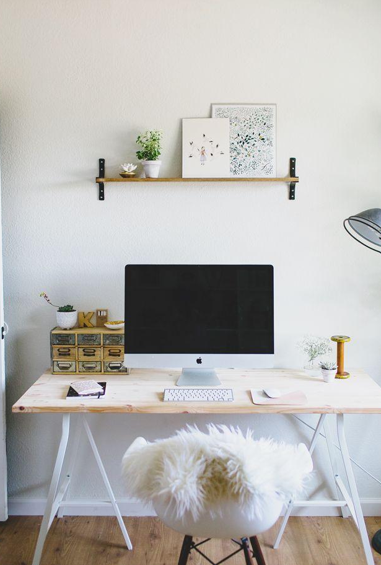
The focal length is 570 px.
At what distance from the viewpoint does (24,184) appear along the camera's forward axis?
2.72 meters

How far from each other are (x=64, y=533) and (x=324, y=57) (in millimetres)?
2545

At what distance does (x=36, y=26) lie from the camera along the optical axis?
8.66ft

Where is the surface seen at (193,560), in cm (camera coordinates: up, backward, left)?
(-120, -244, -1)

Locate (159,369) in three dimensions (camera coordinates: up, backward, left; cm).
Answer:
(-42, -271, 15)

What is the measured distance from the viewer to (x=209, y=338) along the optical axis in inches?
98.5

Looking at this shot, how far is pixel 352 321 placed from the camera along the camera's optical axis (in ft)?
9.08

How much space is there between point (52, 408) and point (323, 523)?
1.47 m

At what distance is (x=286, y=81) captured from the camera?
8.73 ft

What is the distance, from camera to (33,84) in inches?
105

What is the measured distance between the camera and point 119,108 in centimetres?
267

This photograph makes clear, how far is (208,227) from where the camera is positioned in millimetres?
2731

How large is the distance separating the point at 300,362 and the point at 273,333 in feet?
1.19

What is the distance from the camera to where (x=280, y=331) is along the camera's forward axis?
2769 millimetres

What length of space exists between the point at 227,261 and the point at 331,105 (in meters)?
0.89

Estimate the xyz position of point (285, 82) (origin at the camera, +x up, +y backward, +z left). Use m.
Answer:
(0.94, -2.66, -0.45)

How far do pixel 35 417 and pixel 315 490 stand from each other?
145 centimetres

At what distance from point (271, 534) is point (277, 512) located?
958mm
